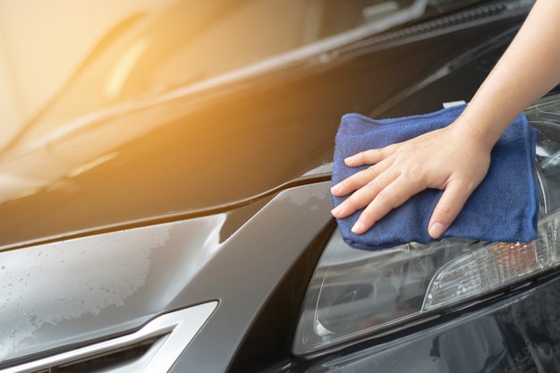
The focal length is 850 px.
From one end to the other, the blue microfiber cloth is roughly 22.5 centimeters.
